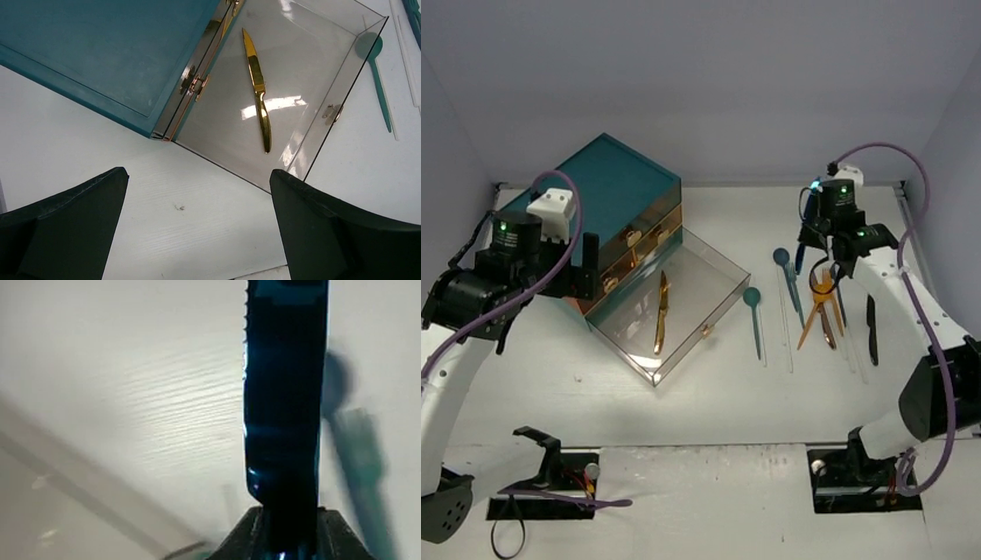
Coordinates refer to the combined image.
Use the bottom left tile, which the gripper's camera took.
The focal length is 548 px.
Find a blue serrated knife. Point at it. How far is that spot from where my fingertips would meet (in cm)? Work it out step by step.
Where the fingertips would meet: pixel (292, 520), depth ≈ 14.9 cm
Blue serrated knife: pixel (291, 320), depth ≈ 12.9 cm
Forward = object depth − fingertip depth = 12.9 − 14.9 = -2.0 cm
Right of the fingertips ≈ 0.0 cm
Down from the fingertips ≈ -5.0 cm
Total distance = √(forward² + right² + down²) = √((-2.0)² + 0.0² + (-5.0)²) = 5.4 cm
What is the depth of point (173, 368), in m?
0.386
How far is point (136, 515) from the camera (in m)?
0.385
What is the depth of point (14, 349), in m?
0.419
